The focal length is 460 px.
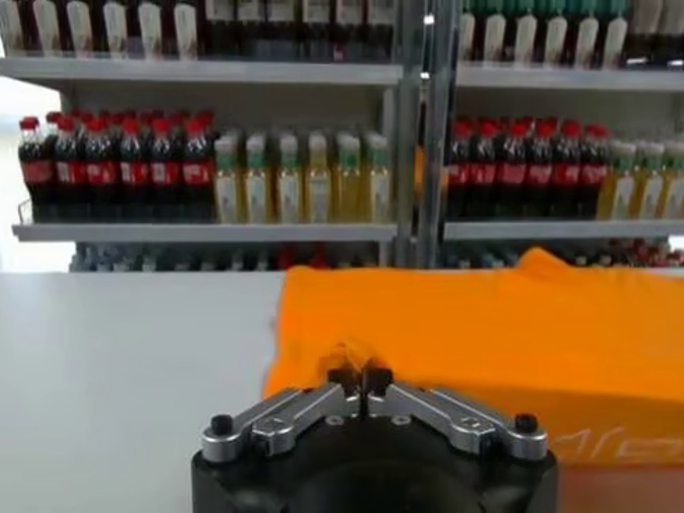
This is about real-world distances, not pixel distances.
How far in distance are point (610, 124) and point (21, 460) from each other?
1690 mm

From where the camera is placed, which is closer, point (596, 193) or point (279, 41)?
point (279, 41)

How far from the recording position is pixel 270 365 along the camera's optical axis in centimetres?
36.6

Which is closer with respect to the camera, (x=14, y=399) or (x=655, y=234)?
(x=14, y=399)

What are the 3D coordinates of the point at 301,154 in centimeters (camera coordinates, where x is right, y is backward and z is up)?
(-9.8, -111.5, 24.7)

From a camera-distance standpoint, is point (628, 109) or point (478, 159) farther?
point (628, 109)

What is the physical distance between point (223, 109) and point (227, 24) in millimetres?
342

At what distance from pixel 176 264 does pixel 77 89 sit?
58.3cm

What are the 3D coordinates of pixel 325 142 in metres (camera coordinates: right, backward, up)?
(-0.040, -1.079, 0.265)

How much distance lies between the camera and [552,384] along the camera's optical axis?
340 mm

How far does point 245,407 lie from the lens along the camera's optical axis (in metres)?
0.32

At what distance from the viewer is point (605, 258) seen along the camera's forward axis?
134.1 cm

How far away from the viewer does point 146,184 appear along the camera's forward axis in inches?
41.11

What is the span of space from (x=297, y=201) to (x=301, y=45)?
34.9 centimetres

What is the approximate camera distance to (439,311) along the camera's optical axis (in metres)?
0.47

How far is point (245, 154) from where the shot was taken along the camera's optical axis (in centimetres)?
110.8

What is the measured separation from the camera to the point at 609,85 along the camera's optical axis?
3.617 ft

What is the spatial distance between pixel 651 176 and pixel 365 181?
71.7 cm

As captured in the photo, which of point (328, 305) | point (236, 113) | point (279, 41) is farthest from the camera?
point (236, 113)

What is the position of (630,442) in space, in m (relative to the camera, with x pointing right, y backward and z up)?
(0.179, -0.286, -0.115)

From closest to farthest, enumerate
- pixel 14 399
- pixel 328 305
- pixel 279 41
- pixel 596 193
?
pixel 14 399
pixel 328 305
pixel 279 41
pixel 596 193

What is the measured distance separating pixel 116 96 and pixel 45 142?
0.35 m

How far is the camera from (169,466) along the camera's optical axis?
0.27 meters
